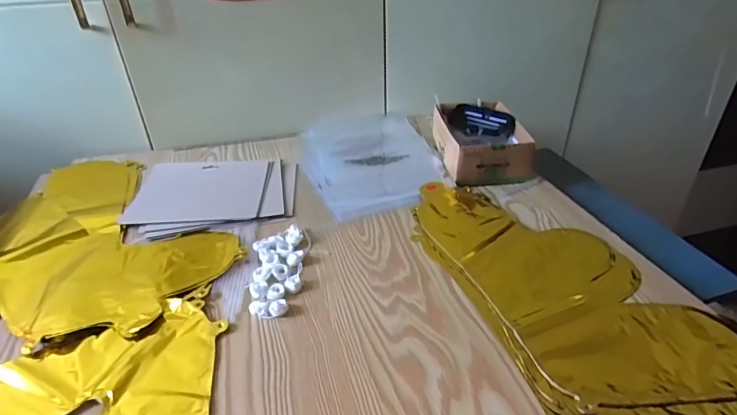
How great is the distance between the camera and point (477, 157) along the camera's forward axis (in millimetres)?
697

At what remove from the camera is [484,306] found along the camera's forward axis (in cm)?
51.3

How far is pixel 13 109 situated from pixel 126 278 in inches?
28.73

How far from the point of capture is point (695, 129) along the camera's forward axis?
131.1cm

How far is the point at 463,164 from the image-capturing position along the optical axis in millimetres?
706

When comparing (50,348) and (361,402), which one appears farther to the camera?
(50,348)

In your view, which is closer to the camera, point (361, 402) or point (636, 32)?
point (361, 402)

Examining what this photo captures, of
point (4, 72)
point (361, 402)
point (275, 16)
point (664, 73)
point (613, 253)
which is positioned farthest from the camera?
point (664, 73)

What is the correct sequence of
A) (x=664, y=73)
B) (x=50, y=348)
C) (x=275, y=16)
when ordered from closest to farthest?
(x=50, y=348) → (x=275, y=16) → (x=664, y=73)

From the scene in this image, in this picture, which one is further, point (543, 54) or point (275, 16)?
point (543, 54)

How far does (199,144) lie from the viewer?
0.881 meters

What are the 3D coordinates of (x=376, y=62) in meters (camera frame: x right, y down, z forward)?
(0.017, -0.295, 0.918)

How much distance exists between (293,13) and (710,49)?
117.3cm

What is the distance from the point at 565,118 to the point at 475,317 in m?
0.783

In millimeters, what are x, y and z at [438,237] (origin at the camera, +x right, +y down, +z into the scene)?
(96, 41, 619)

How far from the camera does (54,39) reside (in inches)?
39.91

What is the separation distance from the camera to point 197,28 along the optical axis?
0.781m

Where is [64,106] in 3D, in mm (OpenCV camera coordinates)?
(-717, -237, 1068)

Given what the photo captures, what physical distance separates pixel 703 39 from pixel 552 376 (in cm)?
129.8

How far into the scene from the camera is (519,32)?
103.1cm

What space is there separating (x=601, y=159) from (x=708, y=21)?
0.458m

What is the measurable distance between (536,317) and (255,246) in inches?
14.03

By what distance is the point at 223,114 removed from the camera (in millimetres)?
875
